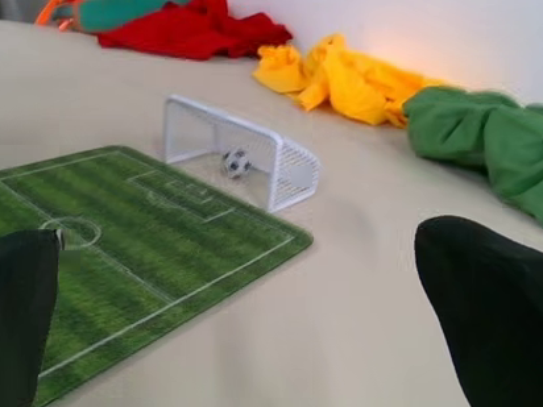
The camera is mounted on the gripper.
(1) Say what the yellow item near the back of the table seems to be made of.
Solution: Fabric
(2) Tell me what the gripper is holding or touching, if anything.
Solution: The gripper doesn't appear to be holding or touching anything.
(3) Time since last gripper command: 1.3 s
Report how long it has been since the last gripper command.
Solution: It has been 1.3 s since the last gripper command.
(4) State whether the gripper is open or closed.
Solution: Open
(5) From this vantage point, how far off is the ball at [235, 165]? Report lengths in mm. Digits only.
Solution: 417
